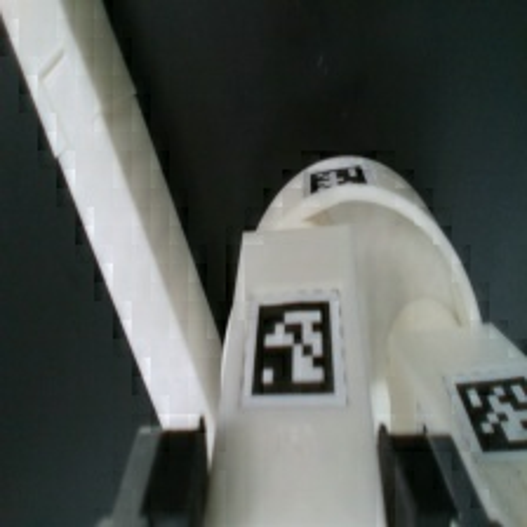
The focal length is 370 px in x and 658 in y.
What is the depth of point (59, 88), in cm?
13.4
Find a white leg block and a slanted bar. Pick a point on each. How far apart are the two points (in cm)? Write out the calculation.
White leg block: at (295, 354), depth ~ 8.7 cm
Slanted bar: at (107, 212), depth ~ 14.2 cm
Offset across the image ~ 7.1 cm
Depth offset = 14.2 - 8.7 = 5.5 cm
Distance = sqrt(offset across the image**2 + depth offset**2) = sqrt(7.1**2 + 5.5**2) = 9.0 cm
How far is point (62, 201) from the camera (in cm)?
17.5
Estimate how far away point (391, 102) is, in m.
0.15
